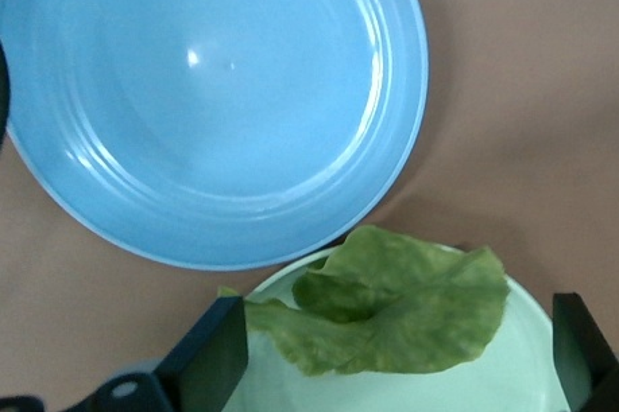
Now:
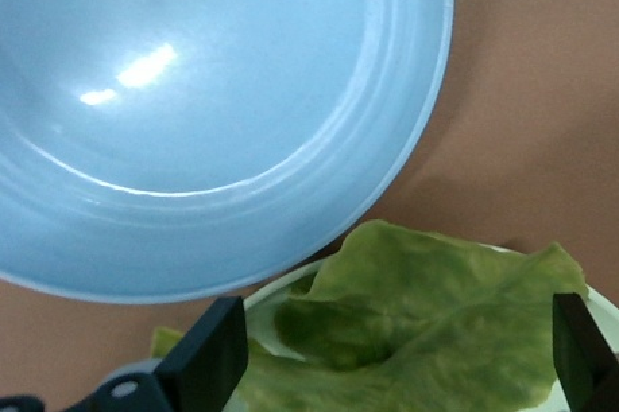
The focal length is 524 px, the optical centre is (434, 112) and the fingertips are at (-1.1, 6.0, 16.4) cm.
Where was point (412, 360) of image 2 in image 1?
[387, 321]
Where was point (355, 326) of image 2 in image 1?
[349, 295]
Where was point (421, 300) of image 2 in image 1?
[395, 280]
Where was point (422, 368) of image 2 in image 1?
[394, 327]
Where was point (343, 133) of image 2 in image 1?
[349, 164]
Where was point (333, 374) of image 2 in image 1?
[333, 324]
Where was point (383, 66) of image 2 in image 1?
[380, 119]
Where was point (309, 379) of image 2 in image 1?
[317, 326]
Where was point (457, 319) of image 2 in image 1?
[420, 295]
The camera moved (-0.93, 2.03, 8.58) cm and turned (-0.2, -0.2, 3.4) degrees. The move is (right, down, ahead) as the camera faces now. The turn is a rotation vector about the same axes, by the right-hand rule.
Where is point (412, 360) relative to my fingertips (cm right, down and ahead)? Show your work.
Same point in image 1: (387, 321)
Lens distortion: small
With the camera's turn undone = (387, 321) rotated by (0.2, 0.2, -3.4) degrees = (401, 321)
Disparity in y = 321 − 360 = -39 px
Pixels from centre = 321 − 112 = 209 px
Depth = (focal length × move down − pixels from centre × move ahead) / disparity = (524 × 2.03 − 209 × 8.58) / (-39) = (1063.72 − 1793.22) / (-39) = -729.5 / (-39) = 18.7 cm
Right of the camera = (x − centre x) × depth / focal length = (412 − 434) × 18.7 / 524 = -0.8 cm
Down from the camera = (y − centre y) × depth / focal length = (360 − 112) × 18.7 / 524 = 8.9 cm
From the fingertips = (right, down, depth) − fingertips = (-0.8, 8.9, 18.7) − (-1.1, 6.0, 16.4) = (0.3, 2.9, 2.3) cm
Between the fingers? no
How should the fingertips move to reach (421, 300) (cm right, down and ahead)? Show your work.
Same point in image 1: (395, 280)
Lens distortion: small, but the point shifts too little to triangulate reliably
Depth ≈ 17.5 cm
Right of the camera = (x − centre x) × depth / focal length = (421 − 434) × 17.5 / 524 = -0.4 cm
Down from the camera = (y − centre y) × depth / focal length = (300 − 112) × 17.5 / 524 = 6.3 cm
From the fingertips = (right, down, depth) − fingertips = (-0.4, 6.3, 17.5) − (-1.1, 6.0, 16.4) = (0.7, 0.3, 1.1) cm
Between the fingers? maybe
